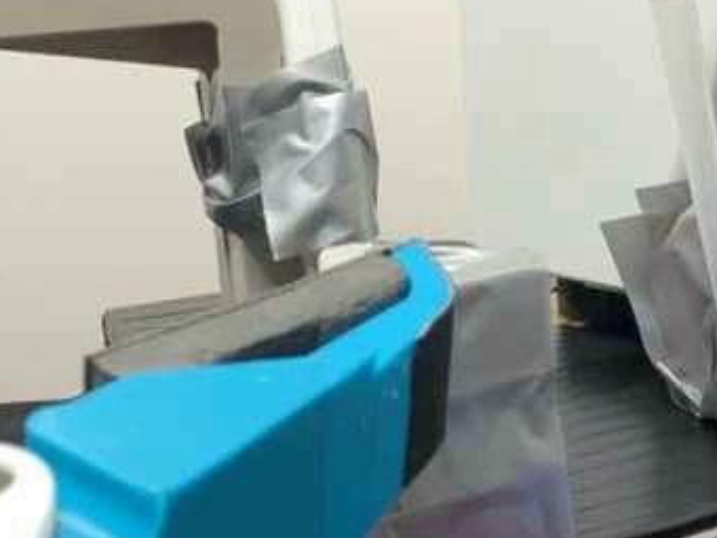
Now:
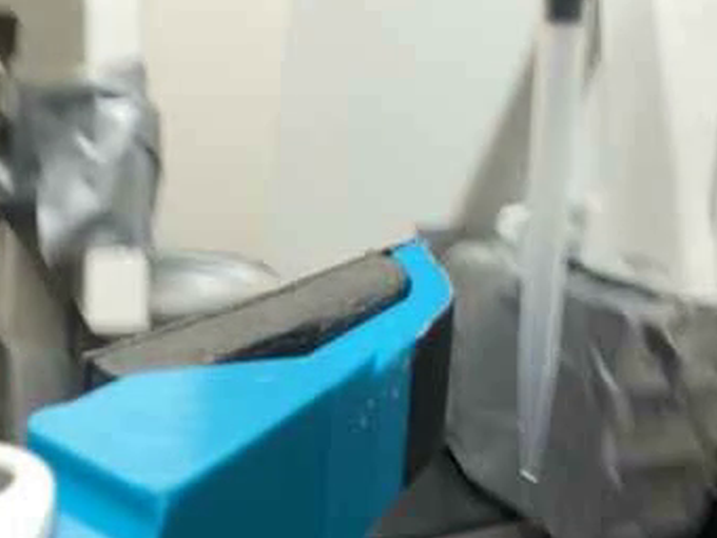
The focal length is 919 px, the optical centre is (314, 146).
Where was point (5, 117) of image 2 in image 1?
[212, 123]
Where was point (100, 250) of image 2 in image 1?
[328, 248]
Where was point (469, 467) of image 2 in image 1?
out of view
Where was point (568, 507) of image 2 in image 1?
out of view
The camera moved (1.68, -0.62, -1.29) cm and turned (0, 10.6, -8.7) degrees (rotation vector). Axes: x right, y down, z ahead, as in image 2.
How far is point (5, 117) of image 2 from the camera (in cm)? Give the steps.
Match in image 1: (212, 123)
Lens distortion: small
With the camera's turn undone = (212, 123) rotated by (0, -10.6, 8.7) degrees = (40, 93)
Disparity in x = 40 - 5 = 35 px
Pixels from centre = 40 - 314 = -274 px
Depth = (focal length * move right - pixels from centre * move ahead) / disparity = (919 * 1.68 - (-274) * (-1.29)) / 35 = (1543.92 - 353.46) / 35 = 1190.46 / 35 = 34.0 cm
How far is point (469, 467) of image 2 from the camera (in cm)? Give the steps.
Match in image 1: out of view, so can't triangulate
Depth by eye ≈ 48.1 cm
